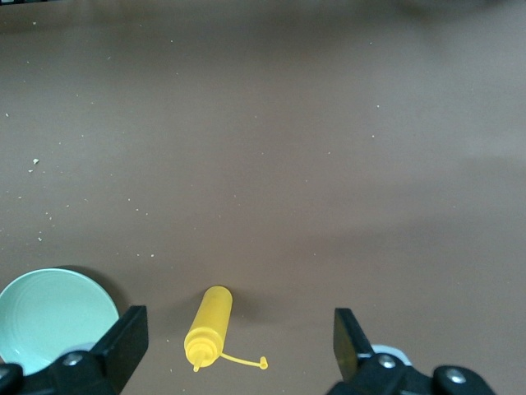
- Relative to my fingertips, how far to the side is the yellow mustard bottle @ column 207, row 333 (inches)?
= left 2.2
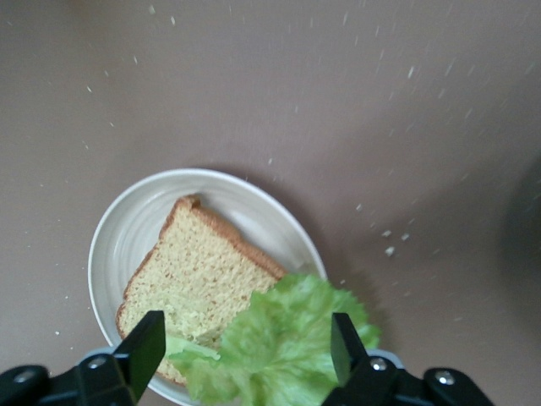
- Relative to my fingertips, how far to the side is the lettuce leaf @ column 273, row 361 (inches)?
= right 0.4
